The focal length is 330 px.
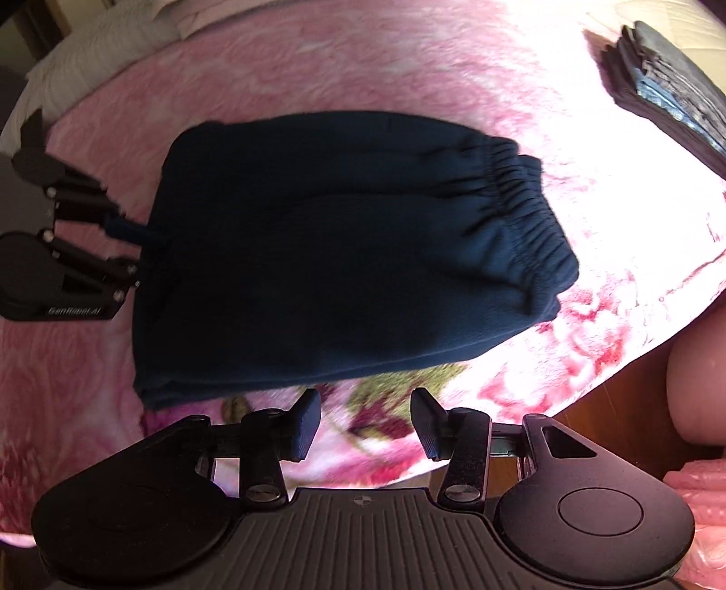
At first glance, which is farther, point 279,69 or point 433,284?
point 279,69

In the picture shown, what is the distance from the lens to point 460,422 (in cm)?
9.0

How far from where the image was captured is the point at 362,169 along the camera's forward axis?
0.698 ft

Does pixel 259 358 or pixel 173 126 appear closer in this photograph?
pixel 259 358

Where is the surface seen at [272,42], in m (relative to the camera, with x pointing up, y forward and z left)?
(0.347, 0.322, 0.105)

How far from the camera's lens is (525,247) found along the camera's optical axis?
0.190 metres

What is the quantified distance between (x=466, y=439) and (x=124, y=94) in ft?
1.813

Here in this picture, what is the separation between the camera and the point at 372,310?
7.09 inches

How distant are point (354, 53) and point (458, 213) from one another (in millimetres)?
255

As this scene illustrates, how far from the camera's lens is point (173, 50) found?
358 mm

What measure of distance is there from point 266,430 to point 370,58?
0.371m

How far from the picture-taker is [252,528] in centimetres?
4.7

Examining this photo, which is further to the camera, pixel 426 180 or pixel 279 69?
pixel 279 69

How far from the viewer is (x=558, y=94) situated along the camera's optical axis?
0.846ft

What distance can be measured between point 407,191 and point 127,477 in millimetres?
208

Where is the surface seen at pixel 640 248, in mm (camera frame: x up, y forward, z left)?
(51, 190, -222)

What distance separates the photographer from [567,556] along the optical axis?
0.035 meters
